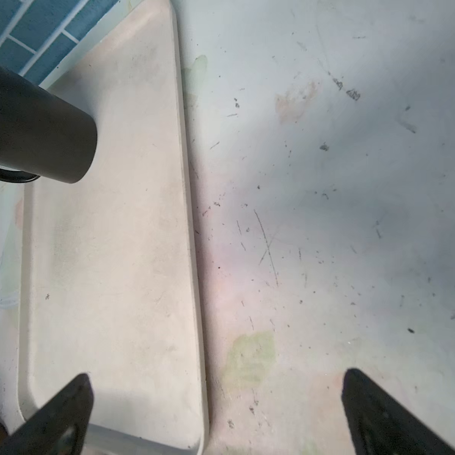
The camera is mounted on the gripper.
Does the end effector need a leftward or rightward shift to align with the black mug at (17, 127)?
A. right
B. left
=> B.
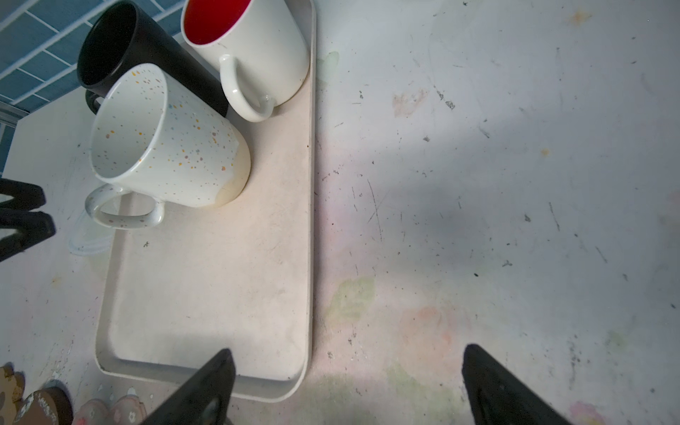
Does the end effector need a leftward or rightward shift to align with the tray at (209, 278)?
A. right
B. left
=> B.
